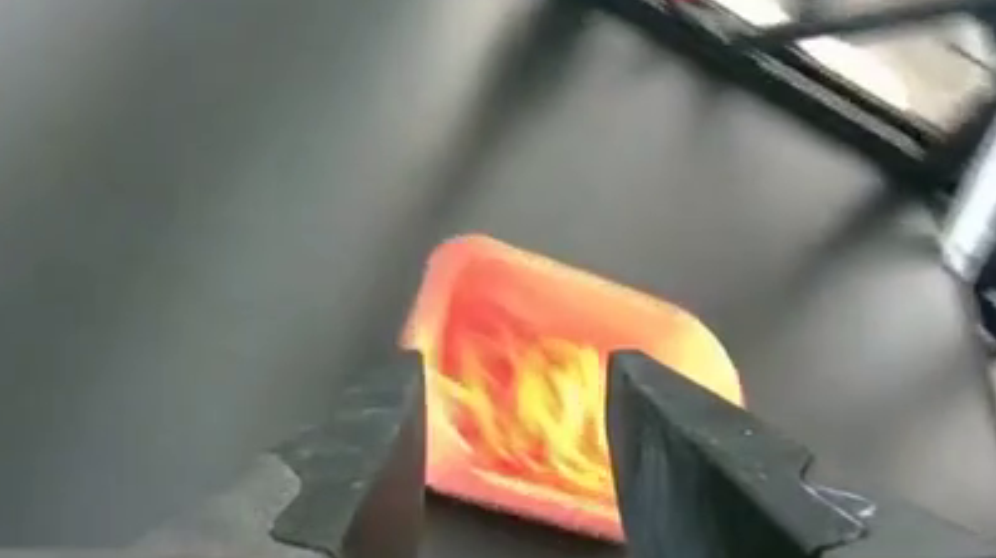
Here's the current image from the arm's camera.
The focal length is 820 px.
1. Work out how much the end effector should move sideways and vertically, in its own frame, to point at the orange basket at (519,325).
0.025 m to the right; 0.118 m down
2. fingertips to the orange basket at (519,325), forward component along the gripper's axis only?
0.263 m
